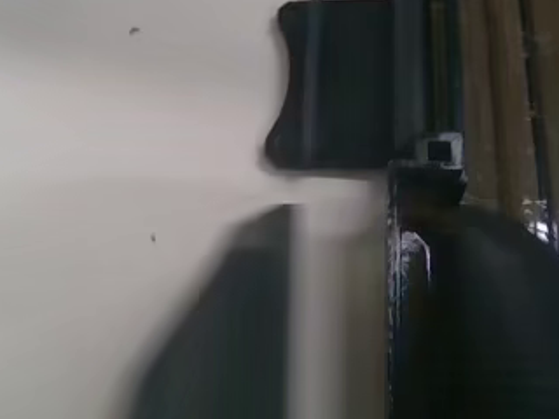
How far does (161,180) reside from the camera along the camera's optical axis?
11.5cm

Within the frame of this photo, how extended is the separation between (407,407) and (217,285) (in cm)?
3.0

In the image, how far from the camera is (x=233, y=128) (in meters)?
0.12

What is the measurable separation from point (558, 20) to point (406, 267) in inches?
2.07

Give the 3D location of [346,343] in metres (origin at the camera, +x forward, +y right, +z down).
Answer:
(0.095, 0.009, 0.018)

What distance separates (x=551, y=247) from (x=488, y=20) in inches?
1.59

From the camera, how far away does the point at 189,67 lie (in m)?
0.12

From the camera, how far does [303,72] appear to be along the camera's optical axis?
0.360 feet

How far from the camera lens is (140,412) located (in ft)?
0.28

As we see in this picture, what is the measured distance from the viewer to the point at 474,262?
3.40 inches

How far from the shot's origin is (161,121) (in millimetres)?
119

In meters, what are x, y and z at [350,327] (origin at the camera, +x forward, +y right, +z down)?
(0.096, 0.010, 0.016)

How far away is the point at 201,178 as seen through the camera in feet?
0.38

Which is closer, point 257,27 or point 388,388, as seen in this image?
point 388,388

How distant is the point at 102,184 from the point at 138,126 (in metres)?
0.01

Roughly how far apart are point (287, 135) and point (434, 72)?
2.5 centimetres

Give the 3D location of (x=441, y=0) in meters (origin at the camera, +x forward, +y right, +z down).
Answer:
(0.110, 0.026, -0.034)

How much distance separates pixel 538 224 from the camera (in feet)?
0.33
